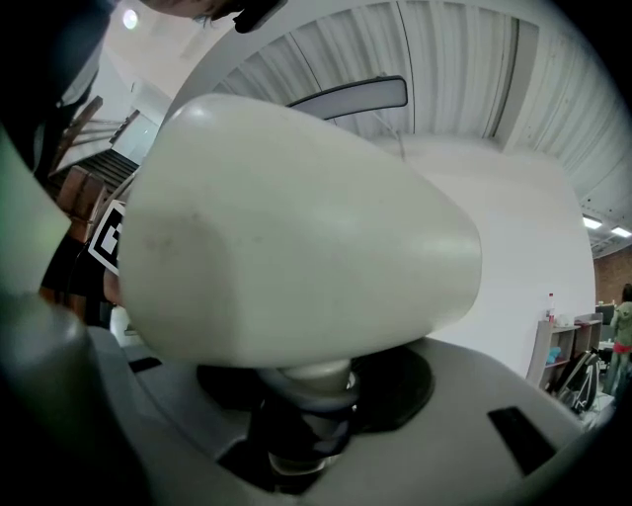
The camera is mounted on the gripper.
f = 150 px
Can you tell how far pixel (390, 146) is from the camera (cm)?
108.5

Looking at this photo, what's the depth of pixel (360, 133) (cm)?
122.0

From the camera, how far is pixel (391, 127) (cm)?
105.3

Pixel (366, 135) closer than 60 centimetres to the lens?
No

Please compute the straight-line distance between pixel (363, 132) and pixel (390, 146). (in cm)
32.0

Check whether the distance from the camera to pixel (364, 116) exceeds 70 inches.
No

